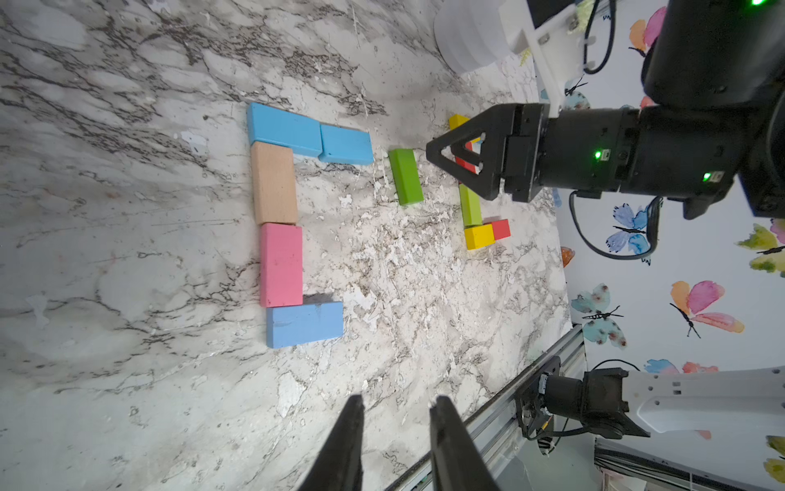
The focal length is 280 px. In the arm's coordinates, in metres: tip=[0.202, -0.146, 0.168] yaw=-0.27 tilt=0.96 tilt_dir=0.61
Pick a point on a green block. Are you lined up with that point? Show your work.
Green block: pixel (402, 156)
Spot straight below the gripper: (255, 356)
Offset right in the picture ≈ 0.134 m
Offset up in the picture ≈ 0.199 m
Picture right, in the arm's axes = (cos(yaw), sin(yaw)) = (cos(-0.27), sin(-0.27)) = (0.964, -0.267)
Picture up, in the arm's axes = (-sin(yaw), cos(yaw)) = (0.267, 0.964)
Move = offset right * picture right + offset up * picture up = 0.134 * (0.964, -0.267) + 0.199 * (0.267, 0.964) = (0.182, 0.156) m
Target = tip + move = (0.202, -0.146) + (0.182, 0.156) = (0.384, 0.010) m
Length of the move = sqrt(0.182^2 + 0.156^2) = 0.240 m
Lined up (within 0.02 m)? 0.240 >= 0.02, so no
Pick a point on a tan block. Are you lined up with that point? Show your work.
Tan block: pixel (271, 157)
Spot straight below the gripper: (255, 356)
Offset right in the picture ≈ -0.008 m (as if seen from straight overhead; perspective puts the point's pixel right of the landing spot)
Offset up in the picture ≈ 0.145 m
Picture right, in the arm's axes = (cos(yaw), sin(yaw)) = (cos(-0.27), sin(-0.27)) = (0.964, -0.267)
Picture up, in the arm's axes = (-sin(yaw), cos(yaw)) = (0.267, 0.964)
Move = offset right * picture right + offset up * picture up = -0.008 * (0.964, -0.267) + 0.145 * (0.267, 0.964) = (0.031, 0.142) m
Target = tip + move = (0.202, -0.146) + (0.031, 0.142) = (0.233, -0.004) m
Length of the move = sqrt(0.031^2 + 0.142^2) = 0.145 m
Lined up (within 0.02 m)? 0.145 >= 0.02, so no
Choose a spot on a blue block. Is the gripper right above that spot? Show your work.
Blue block: pixel (276, 127)
Spot straight below the gripper: (255, 356)
Offset right in the picture ≈ -0.006 m (as if seen from straight overhead; perspective puts the point's pixel right of the landing spot)
Offset up in the picture ≈ 0.172 m
Picture right, in the arm's axes = (cos(yaw), sin(yaw)) = (cos(-0.27), sin(-0.27)) = (0.964, -0.267)
Picture up, in the arm's axes = (-sin(yaw), cos(yaw)) = (0.267, 0.964)
Move = offset right * picture right + offset up * picture up = -0.006 * (0.964, -0.267) + 0.172 * (0.267, 0.964) = (0.040, 0.167) m
Target = tip + move = (0.202, -0.146) + (0.040, 0.167) = (0.242, 0.021) m
Length of the move = sqrt(0.040^2 + 0.167^2) = 0.172 m
Lined up (within 0.02 m)? 0.172 >= 0.02, so no
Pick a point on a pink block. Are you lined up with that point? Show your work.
Pink block: pixel (279, 237)
Spot straight below the gripper: (255, 356)
Offset right in the picture ≈ 0.004 m
Offset up in the picture ≈ 0.084 m
Picture right, in the arm's axes = (cos(yaw), sin(yaw)) = (cos(-0.27), sin(-0.27)) = (0.964, -0.267)
Picture up, in the arm's axes = (-sin(yaw), cos(yaw)) = (0.267, 0.964)
Move = offset right * picture right + offset up * picture up = 0.004 * (0.964, -0.267) + 0.084 * (0.267, 0.964) = (0.026, 0.080) m
Target = tip + move = (0.202, -0.146) + (0.026, 0.080) = (0.228, -0.066) m
Length of the move = sqrt(0.026^2 + 0.080^2) = 0.084 m
Lined up (within 0.02 m)? 0.084 >= 0.02, so no
